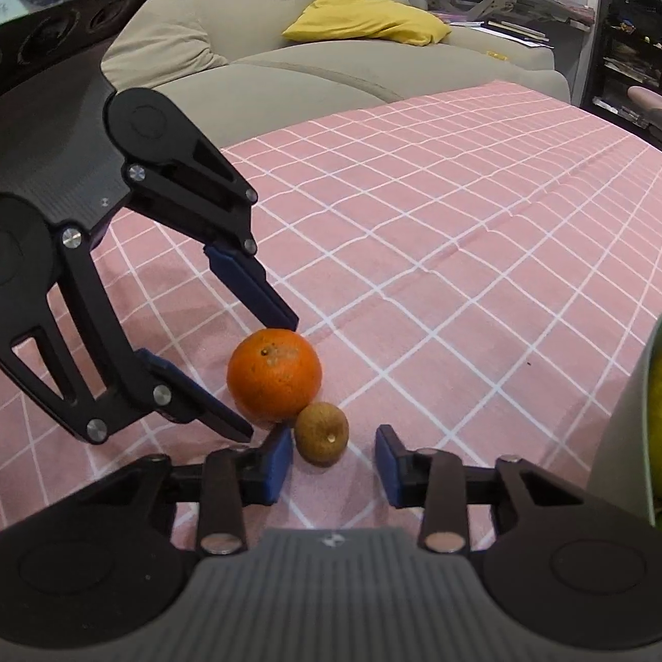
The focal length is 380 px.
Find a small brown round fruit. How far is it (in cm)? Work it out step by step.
Location: (321, 432)
Edge pixels: (295, 419), (346, 448)
Apparent span = √((346 - 295)² + (448 - 419)²) = 59 px
Real span ≈ 2.5 cm
Depth = focal length × real span / apparent span = 380 × 2.5 / 59 = 16.1 cm
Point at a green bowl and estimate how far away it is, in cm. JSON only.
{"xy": [630, 407], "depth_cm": 9.7}
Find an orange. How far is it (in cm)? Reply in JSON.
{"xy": [274, 376], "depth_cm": 15.7}
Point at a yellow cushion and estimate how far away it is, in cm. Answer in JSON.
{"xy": [365, 20], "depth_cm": 82.6}
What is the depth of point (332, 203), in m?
0.294
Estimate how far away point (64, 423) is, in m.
0.090
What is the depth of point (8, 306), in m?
0.081
